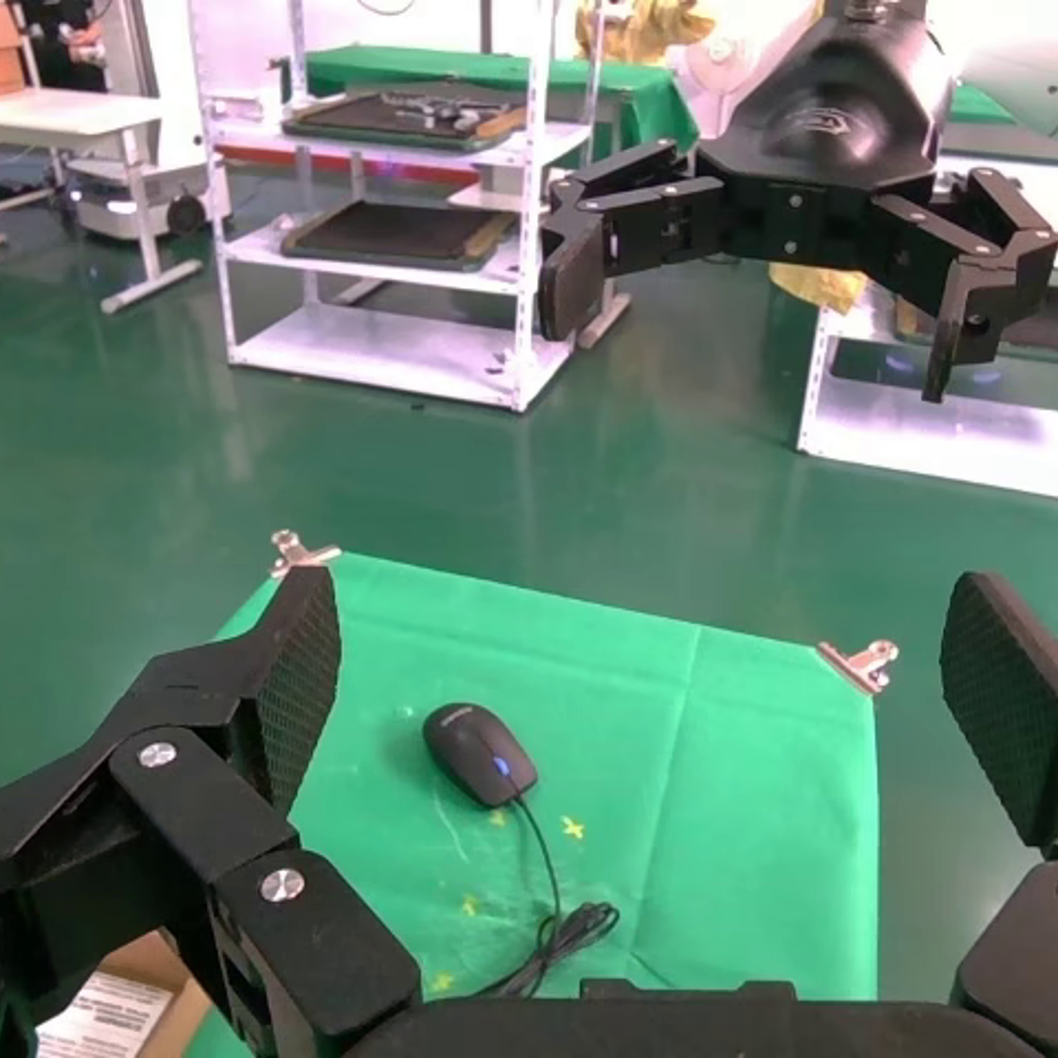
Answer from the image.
how big is the mouse lengthwise
Measure in meters. Just the number.
0.090

Could you estimate how far the mouse is from the camera (meters)? Just the number.
0.718

Give me the width of the mouse, please. Measure in meters. Just the number.
0.055

